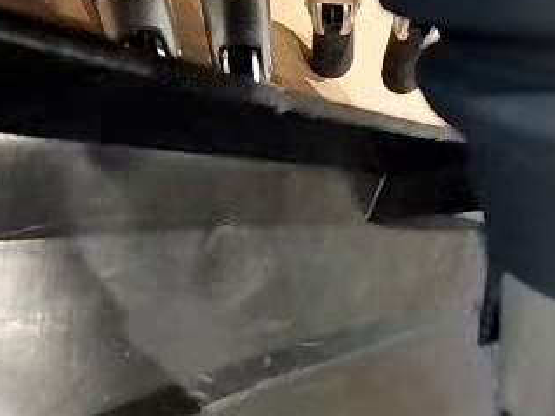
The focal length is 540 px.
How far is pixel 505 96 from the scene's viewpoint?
0.059 metres

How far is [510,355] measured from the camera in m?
0.078

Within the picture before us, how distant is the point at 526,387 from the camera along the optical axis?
0.078m

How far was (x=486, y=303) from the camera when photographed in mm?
81

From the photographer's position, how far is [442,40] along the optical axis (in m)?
0.066

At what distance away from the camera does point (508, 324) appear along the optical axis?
76 millimetres
